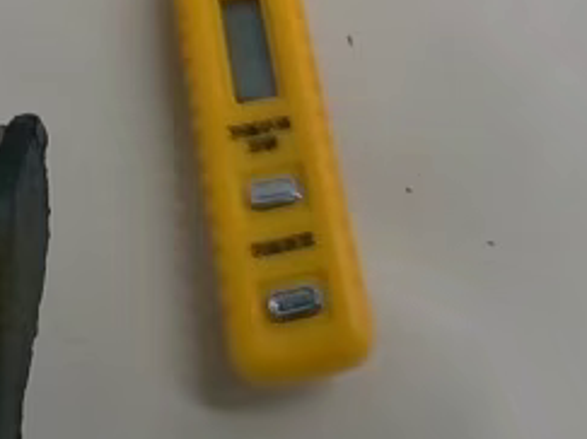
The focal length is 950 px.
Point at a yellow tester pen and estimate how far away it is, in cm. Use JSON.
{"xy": [288, 273], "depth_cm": 12.1}
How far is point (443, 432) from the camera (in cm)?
12.1
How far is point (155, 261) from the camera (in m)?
0.120
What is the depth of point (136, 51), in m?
0.129
